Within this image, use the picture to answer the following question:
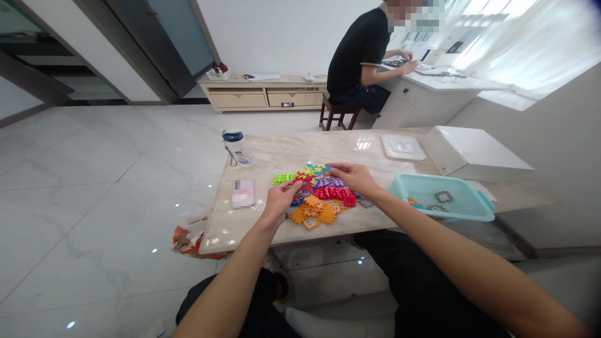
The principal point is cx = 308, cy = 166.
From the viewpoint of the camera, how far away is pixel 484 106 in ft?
3.317

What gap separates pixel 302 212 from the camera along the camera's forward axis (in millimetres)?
494

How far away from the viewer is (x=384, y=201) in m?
0.300

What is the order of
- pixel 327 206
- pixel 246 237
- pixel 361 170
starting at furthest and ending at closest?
pixel 327 206
pixel 361 170
pixel 246 237

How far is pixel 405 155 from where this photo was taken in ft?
2.474

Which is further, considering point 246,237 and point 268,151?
point 268,151

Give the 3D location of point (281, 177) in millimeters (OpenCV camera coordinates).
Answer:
(-109, 58, 599)

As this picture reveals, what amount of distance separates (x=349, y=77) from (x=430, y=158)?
0.856 metres

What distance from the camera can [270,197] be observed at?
356 mm

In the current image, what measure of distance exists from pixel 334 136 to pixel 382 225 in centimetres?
61.1

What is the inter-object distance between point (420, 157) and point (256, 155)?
0.818 metres

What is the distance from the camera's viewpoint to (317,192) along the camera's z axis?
1.819ft

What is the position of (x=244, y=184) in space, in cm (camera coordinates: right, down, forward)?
(-24.5, 9.3, 57.6)

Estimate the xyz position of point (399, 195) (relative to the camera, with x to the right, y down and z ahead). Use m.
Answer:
(0.276, 0.116, 0.450)

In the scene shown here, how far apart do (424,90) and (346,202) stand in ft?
3.166

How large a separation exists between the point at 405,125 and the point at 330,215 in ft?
3.473

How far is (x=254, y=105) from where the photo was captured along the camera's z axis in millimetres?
1754

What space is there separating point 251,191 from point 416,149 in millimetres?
852

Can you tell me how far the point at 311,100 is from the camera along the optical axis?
5.798 ft

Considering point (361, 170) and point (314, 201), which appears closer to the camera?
point (361, 170)

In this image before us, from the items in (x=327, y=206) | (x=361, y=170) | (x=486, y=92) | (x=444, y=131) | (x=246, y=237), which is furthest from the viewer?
(x=486, y=92)

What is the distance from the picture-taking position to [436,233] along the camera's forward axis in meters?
0.251

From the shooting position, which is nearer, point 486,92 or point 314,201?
point 314,201
